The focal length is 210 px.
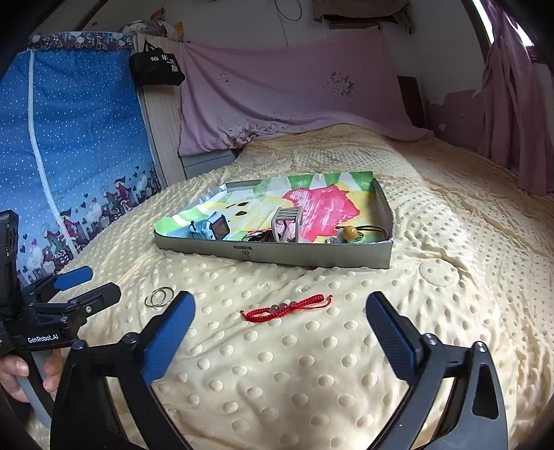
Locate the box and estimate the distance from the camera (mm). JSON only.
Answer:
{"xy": [277, 254], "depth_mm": 236}

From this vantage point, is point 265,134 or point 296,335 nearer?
point 296,335

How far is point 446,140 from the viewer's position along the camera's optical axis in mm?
1030

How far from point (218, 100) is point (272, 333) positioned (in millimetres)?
1696

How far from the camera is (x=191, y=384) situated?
12.1cm

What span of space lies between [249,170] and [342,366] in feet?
2.155

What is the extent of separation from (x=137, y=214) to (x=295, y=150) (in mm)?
762

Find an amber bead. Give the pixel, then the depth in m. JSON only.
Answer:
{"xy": [350, 233], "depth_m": 0.240}

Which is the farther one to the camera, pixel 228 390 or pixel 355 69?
pixel 355 69

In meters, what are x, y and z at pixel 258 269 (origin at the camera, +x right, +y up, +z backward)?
(-0.023, -0.041, -0.244)

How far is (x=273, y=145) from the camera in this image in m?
1.201

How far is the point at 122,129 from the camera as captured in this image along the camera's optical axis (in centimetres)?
83.8

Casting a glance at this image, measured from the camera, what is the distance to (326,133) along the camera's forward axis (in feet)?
3.647

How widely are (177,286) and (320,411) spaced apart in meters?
0.195

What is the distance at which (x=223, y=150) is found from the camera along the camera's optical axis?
1.343m

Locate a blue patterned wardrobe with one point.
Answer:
[69,155]

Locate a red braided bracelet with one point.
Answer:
(286, 308)

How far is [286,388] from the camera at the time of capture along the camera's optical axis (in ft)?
0.380

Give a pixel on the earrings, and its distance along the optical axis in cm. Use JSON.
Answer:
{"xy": [159, 296], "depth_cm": 20.7}

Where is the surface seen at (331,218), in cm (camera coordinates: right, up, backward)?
(8.3, 2.3, -32.5)

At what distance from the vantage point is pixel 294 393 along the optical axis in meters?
0.111
